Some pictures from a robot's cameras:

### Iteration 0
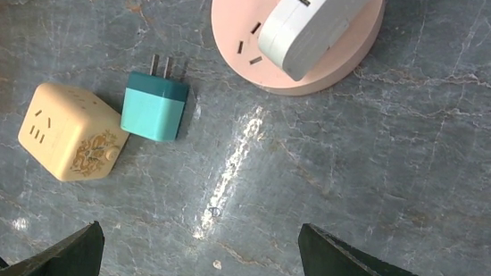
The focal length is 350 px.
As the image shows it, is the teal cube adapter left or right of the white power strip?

left

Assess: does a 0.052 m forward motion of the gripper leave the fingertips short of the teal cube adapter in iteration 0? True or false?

true


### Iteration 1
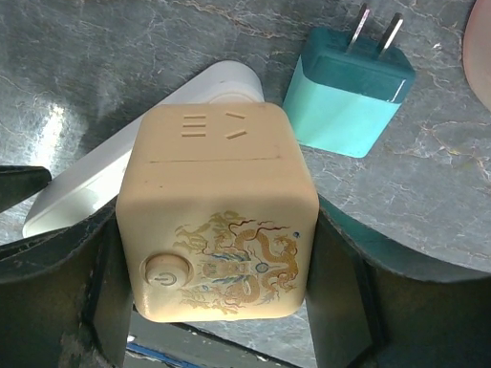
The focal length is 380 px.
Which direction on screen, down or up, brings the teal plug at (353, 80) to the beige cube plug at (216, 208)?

down

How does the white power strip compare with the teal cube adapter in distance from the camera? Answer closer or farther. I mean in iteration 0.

closer

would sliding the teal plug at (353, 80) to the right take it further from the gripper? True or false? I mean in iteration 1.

true

